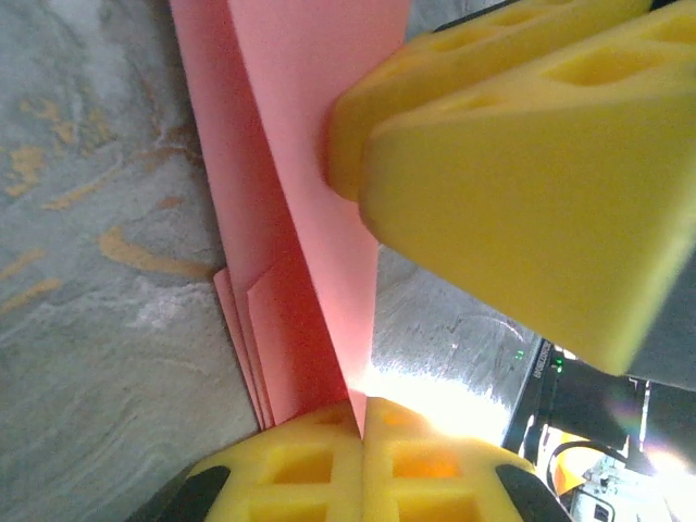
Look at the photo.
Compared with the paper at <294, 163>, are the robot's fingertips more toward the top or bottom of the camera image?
bottom
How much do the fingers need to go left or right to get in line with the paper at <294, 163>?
left 1.0 centimetres
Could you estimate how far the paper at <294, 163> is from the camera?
6.5 centimetres
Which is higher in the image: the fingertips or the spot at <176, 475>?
the fingertips
